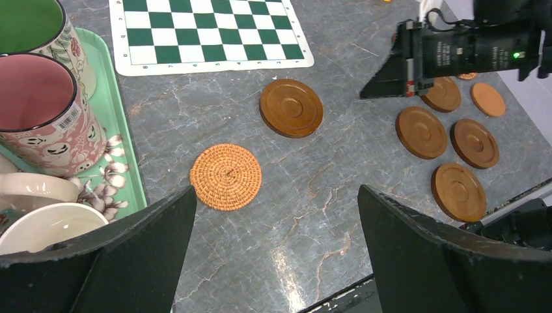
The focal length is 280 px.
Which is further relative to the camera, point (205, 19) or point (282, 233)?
point (205, 19)

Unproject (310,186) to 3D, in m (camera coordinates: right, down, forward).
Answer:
(0.046, 0.043, 0.431)

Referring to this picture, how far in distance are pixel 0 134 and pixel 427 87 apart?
47.7cm

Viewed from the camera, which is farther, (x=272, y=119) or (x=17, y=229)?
(x=272, y=119)

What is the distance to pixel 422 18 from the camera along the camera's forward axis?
357 mm

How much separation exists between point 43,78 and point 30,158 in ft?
0.270

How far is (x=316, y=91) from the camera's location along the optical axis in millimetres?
509

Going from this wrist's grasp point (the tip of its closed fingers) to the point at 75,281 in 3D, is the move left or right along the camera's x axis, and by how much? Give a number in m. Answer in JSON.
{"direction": "left", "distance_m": 0.043}

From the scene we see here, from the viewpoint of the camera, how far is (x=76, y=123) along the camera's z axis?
0.275 meters

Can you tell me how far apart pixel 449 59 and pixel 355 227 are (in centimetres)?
25.8

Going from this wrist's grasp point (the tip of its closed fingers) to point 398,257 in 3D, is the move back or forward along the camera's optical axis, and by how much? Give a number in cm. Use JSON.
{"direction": "back", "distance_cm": 4.9}

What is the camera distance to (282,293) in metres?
0.359

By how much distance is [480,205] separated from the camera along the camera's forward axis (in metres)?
0.500

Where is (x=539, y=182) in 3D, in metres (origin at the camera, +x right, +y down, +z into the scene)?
(0.543, 0.051, 0.586)

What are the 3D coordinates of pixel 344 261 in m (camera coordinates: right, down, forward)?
(0.090, 0.147, 0.398)

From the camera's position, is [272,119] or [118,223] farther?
[272,119]

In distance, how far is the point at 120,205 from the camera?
34.3 centimetres

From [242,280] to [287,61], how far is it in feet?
1.224

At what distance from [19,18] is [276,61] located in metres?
0.349

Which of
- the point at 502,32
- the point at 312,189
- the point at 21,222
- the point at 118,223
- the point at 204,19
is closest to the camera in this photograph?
the point at 118,223

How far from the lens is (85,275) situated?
2.51 inches

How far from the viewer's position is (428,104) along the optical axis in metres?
0.580

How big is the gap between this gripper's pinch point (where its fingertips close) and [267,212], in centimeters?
25.4

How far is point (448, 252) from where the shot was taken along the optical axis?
7.1 centimetres

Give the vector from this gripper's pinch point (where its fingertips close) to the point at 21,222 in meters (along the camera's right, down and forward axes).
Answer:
(-0.205, 0.033, 0.074)

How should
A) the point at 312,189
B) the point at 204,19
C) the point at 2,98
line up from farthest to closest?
the point at 204,19 → the point at 312,189 → the point at 2,98

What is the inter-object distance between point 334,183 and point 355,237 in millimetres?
85
